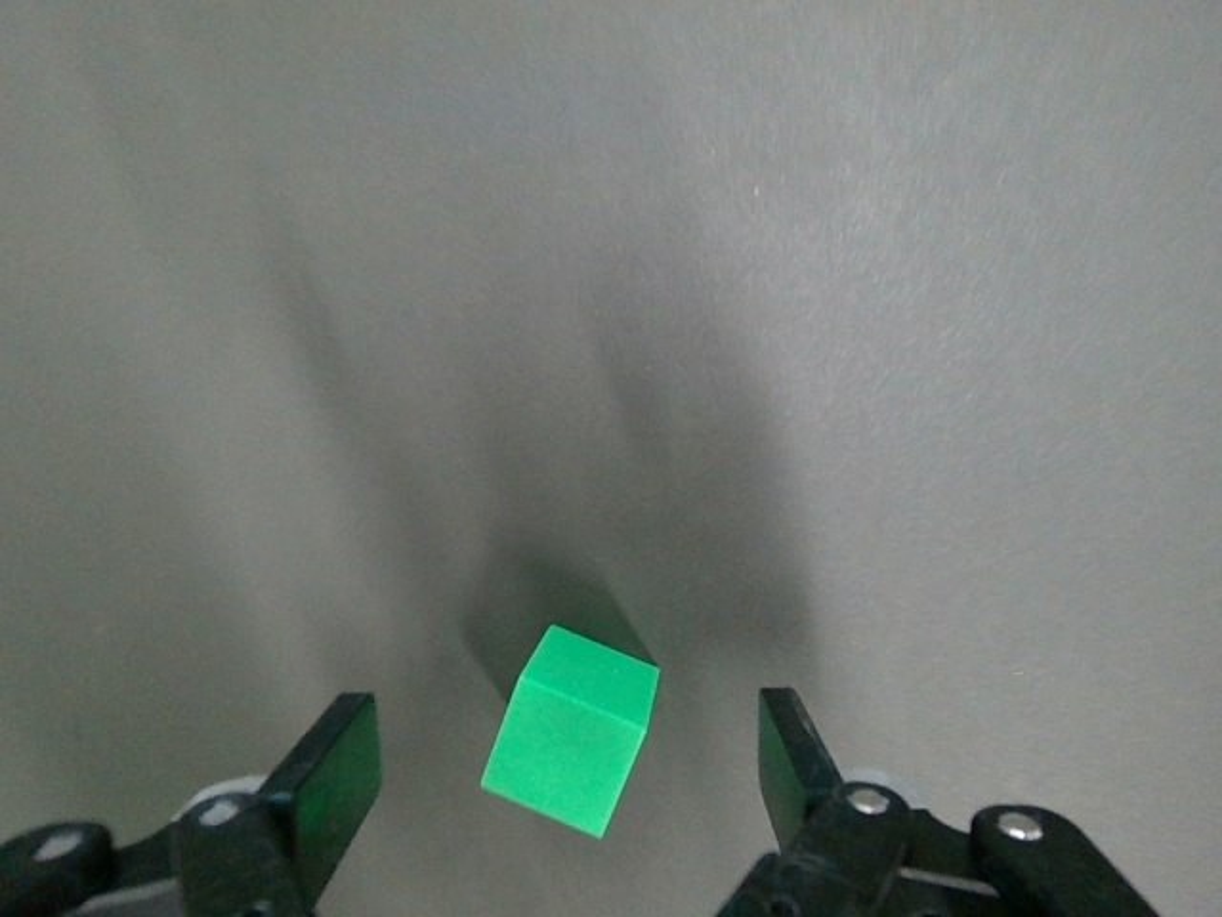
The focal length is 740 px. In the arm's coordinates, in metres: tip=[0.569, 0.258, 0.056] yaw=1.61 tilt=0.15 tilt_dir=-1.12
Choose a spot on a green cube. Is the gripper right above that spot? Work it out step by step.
Green cube: pixel (569, 736)
Going straight down, the gripper lands at: (593, 687)
Error right in the image ≈ -0.005 m
Error up in the image ≈ -0.011 m
Image right, in the arm's axes = (cos(yaw), sin(yaw)) = (cos(1.61), sin(1.61)) = (-0.039, 0.999)
Image up, in the arm's axes = (-sin(yaw), cos(yaw)) = (-0.999, -0.039)
Move = error right × image right + error up × image up = -0.005 × (-0.039, 0.999) + (-0.011) × (-0.999, -0.039) = (0.011, -0.005) m
Target = tip + move = (0.569, 0.258) + (0.011, -0.005) = (0.580, 0.253) m
Length of the move = √(0.011² + (-0.005)²) = 0.012 m
Lined up (within 0.02 m)? 0.012 < 0.02, so yes
